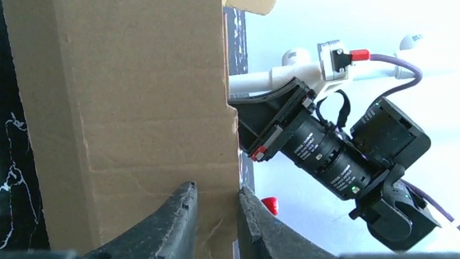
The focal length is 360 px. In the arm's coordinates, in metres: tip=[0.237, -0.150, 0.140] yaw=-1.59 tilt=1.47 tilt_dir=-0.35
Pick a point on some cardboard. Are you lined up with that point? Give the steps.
Cardboard: pixel (114, 9)
Where the gripper would land if lowered straight down: (50, 203)
Error right in the picture ≈ -0.053 m (measured parallel to the ground, though from here the point appears right of the landing spot)
Error up in the picture ≈ 0.055 m
Picture right, in the arm's axes = (cos(yaw), sin(yaw)) = (cos(-1.59), sin(-1.59)) = (-0.019, -1.000)
Picture up, in the arm's axes = (-sin(yaw), cos(yaw)) = (1.000, -0.019)
Move = error right · picture right + error up · picture up = -0.053 · (-0.019, -1.000) + 0.055 · (1.000, -0.019) = (0.056, 0.052) m
Goal = tip + move = (0.237, -0.150) + (0.056, 0.052) = (0.293, -0.098) m
Distance to move = √(0.056² + 0.052²) = 0.076 m
Lined up (within 0.02 m)? 0.076 ≥ 0.02, so no
